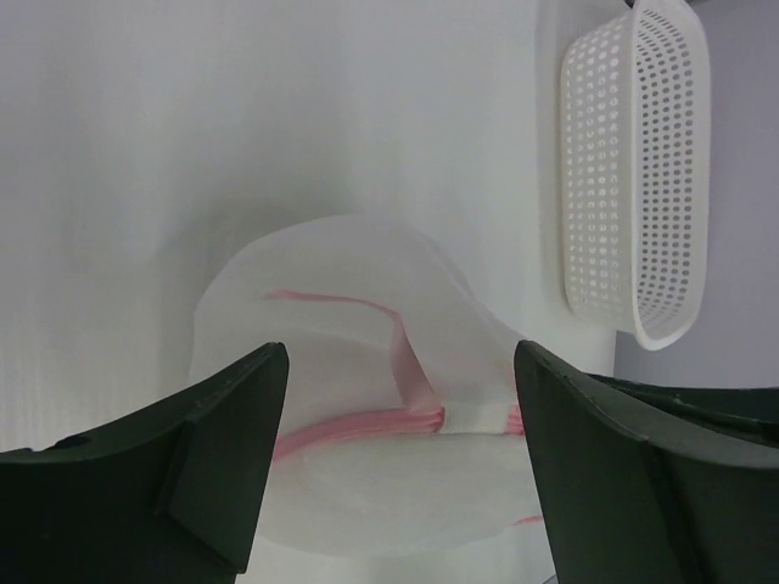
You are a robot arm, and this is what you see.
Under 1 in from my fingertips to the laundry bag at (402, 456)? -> no
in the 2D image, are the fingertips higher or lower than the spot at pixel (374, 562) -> higher
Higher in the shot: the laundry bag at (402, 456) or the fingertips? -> the fingertips
